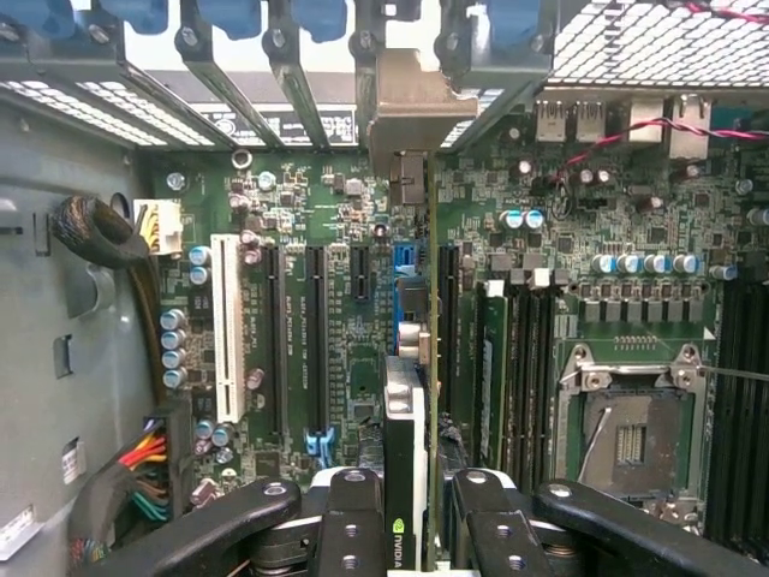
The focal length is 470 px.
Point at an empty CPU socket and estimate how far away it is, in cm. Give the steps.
Pixel: (631, 439)
Edge pixels: (558, 416), (705, 425)
Apparent size = √((705 - 558)² + (425 - 416)²) = 147 px
Real size ≈ 7.8 cm
Distance = focal length × real size / apparent size = 470 × 7.8 / 147 = 24.9 cm
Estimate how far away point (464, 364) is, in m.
0.230
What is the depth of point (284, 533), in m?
0.090
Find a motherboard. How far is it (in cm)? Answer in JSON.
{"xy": [302, 194], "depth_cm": 22.1}
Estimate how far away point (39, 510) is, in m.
0.153
